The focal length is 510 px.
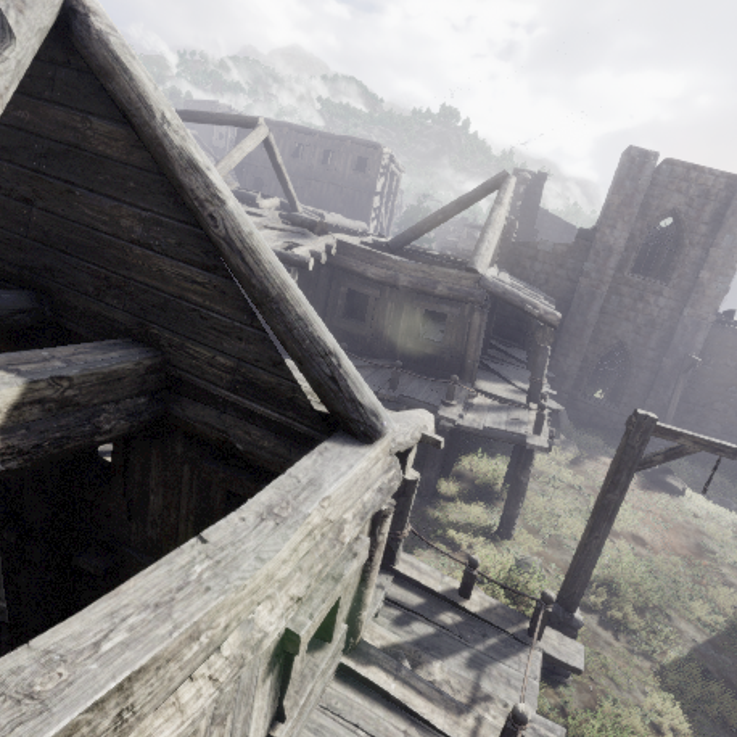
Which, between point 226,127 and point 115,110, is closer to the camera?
point 115,110

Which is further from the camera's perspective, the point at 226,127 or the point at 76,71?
the point at 226,127

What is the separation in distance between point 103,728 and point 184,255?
13.4ft

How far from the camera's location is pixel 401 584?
774 cm

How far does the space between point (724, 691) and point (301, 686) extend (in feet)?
33.4

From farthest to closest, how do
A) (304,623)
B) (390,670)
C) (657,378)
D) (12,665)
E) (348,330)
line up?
(657,378), (348,330), (390,670), (304,623), (12,665)

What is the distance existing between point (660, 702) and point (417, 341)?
32.5 feet

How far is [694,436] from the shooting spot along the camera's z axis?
24.3ft

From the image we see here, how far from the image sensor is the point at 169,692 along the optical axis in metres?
2.39

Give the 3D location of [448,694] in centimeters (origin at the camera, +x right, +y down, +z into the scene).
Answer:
(95, 385, 588)

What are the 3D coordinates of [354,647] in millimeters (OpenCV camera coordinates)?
(-156, 3330, 5993)

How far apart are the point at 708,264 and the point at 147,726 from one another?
2590cm

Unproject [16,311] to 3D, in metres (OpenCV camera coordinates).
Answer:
(-3.70, -0.59, 5.59)

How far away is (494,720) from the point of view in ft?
19.7

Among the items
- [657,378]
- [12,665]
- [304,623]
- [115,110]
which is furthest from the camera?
[657,378]

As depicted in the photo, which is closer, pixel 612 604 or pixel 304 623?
pixel 304 623

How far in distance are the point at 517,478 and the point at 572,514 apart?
3.63 metres

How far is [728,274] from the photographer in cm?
2184

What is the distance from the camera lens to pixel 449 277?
14562 mm

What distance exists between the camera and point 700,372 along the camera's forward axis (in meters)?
23.0

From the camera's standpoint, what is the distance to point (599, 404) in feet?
80.2

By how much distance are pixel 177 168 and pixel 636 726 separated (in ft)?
32.9

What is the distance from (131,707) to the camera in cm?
212
